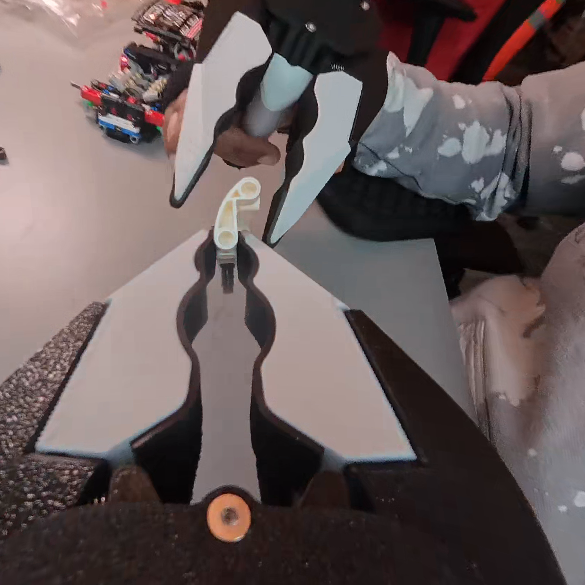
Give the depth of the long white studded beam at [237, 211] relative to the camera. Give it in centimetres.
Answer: approximately 12.3 centimetres
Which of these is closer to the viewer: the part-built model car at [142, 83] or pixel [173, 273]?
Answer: pixel [173, 273]
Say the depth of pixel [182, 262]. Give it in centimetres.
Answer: approximately 10.8 centimetres
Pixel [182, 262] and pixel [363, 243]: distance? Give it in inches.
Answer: approximately 10.8 inches
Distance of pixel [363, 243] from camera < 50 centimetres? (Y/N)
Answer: Y
